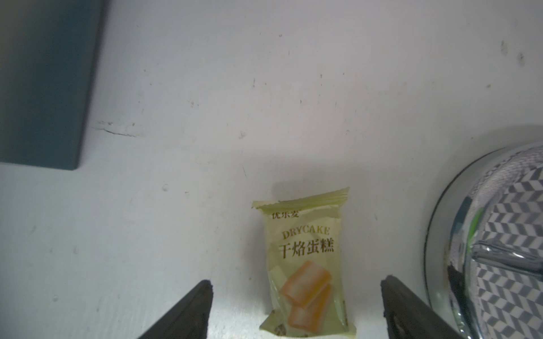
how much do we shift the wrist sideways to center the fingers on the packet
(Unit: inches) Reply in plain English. From here, 0.2 inches right.
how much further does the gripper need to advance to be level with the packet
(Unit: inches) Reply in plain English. About 0.8 inches.
